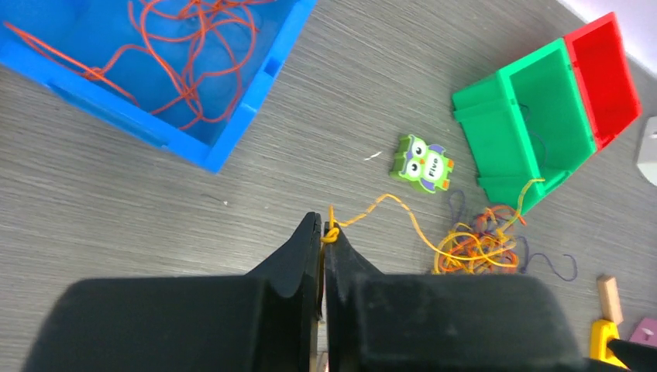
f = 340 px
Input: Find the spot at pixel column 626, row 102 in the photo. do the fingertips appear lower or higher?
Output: lower
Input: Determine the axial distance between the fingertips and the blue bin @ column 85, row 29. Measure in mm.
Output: 172mm
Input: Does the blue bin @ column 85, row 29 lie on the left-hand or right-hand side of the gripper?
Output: left
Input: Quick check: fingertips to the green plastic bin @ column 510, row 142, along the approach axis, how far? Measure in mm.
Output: 186mm
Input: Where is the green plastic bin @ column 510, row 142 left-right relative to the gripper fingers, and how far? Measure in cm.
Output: right by 20.1cm
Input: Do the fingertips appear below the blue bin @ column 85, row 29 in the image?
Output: yes
